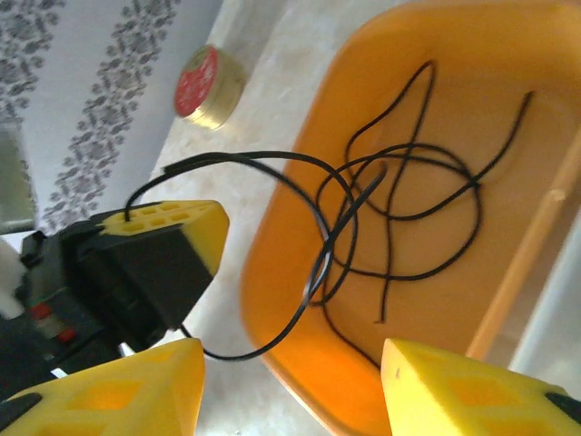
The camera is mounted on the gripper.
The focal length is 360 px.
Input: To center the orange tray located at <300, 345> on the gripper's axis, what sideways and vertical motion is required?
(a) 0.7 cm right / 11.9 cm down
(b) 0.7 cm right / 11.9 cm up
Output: (a) 0.7 cm right / 11.9 cm down
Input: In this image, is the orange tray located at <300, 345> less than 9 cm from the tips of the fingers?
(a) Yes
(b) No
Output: (b) No
